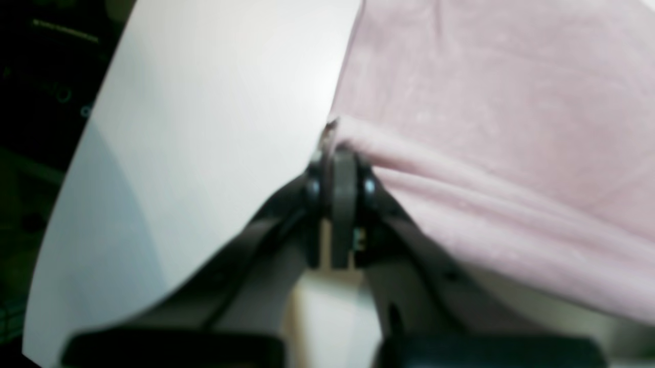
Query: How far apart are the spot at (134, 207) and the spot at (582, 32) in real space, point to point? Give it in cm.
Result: 38.4 centimeters
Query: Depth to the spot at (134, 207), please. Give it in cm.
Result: 21.6 centimeters
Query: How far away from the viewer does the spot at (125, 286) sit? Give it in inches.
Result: 8.4 inches
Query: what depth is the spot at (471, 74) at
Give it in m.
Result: 0.223 meters
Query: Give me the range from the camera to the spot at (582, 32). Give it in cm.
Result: 22.1 centimeters
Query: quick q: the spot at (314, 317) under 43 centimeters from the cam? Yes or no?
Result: yes
